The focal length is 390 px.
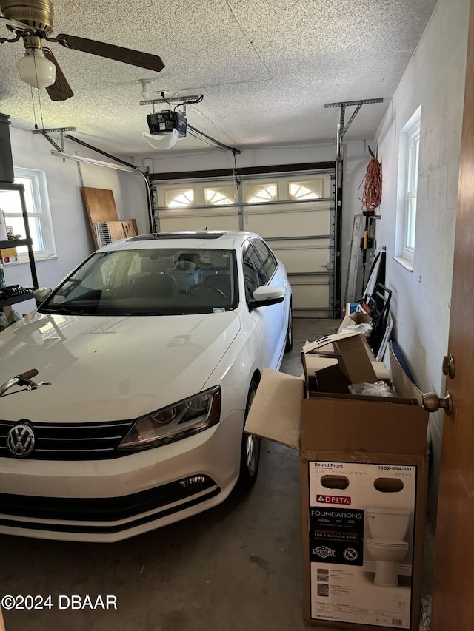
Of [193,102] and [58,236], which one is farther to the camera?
[58,236]

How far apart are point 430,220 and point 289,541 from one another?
1874 millimetres

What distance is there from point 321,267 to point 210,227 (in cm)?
202

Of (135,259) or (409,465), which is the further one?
(135,259)

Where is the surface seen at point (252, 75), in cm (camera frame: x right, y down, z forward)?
(13, -200, 329)

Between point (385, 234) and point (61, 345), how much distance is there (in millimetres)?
3601

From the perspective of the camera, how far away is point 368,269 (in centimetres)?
599

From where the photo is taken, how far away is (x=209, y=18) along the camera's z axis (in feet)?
7.61

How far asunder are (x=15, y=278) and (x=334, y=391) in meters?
4.36

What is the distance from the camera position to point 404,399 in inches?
55.4

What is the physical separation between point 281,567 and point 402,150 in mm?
3279

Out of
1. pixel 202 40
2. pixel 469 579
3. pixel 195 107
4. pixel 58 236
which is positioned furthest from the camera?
pixel 58 236

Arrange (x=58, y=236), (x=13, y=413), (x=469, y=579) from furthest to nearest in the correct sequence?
(x=58, y=236) → (x=13, y=413) → (x=469, y=579)

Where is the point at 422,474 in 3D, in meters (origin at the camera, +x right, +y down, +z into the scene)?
(0.63, 0.54, 1.34)

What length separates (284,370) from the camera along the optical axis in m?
3.95

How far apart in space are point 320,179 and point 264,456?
497 cm

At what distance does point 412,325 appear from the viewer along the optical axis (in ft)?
8.73

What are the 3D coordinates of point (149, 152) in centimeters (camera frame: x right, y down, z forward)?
(-146, -275, 662)

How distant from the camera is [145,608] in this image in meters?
1.60

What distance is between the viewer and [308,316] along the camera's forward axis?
671 cm

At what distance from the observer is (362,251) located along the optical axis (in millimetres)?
6070

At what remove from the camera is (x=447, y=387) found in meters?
1.13

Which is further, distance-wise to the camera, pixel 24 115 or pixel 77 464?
pixel 24 115
